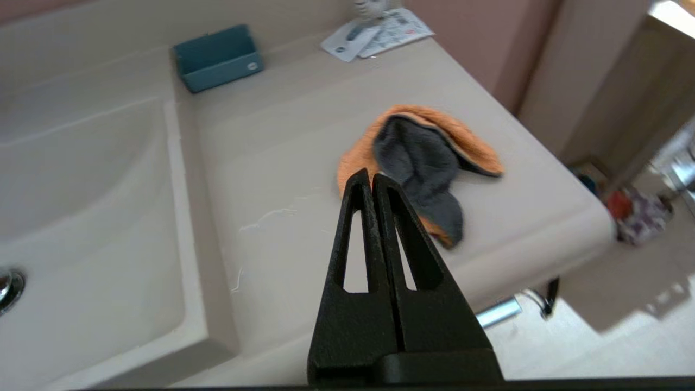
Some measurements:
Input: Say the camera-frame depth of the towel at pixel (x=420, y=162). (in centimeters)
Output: 36.4
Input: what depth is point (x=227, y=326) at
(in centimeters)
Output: 30.6
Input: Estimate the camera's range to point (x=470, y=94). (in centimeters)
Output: 46.2
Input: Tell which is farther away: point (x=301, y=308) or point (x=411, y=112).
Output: point (x=411, y=112)
